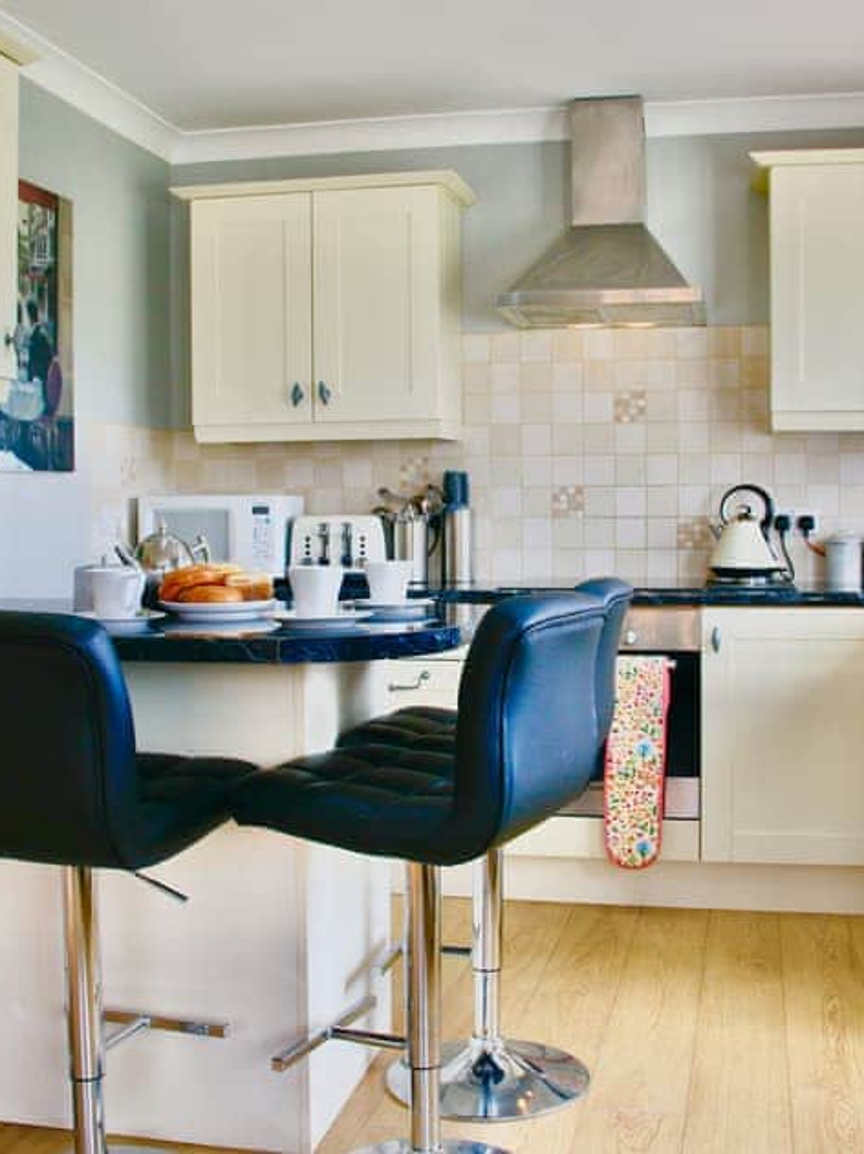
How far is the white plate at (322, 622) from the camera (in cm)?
248.2
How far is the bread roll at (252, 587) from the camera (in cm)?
258.4
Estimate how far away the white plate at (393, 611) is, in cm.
256.8
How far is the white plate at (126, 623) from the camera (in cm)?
249.6
